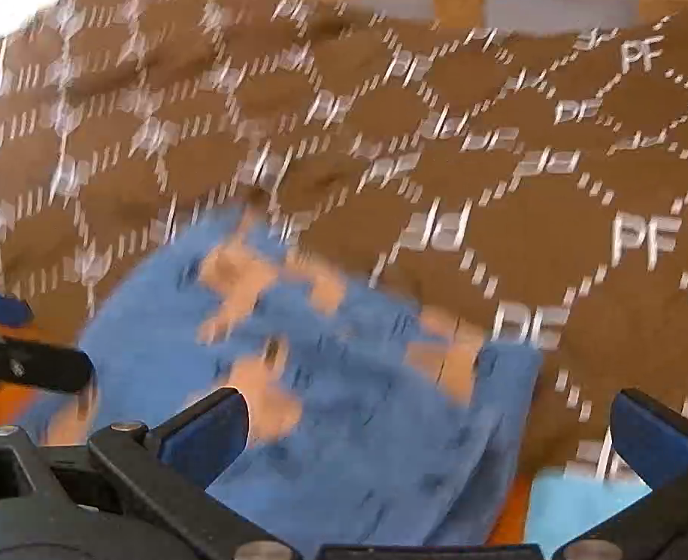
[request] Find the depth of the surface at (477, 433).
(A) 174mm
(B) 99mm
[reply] (A)
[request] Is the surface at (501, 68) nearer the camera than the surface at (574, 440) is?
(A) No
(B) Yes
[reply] (A)
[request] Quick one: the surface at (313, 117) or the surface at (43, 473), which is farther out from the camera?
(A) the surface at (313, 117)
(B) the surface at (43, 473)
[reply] (A)
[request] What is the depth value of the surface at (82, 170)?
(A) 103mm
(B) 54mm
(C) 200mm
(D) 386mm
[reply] (D)
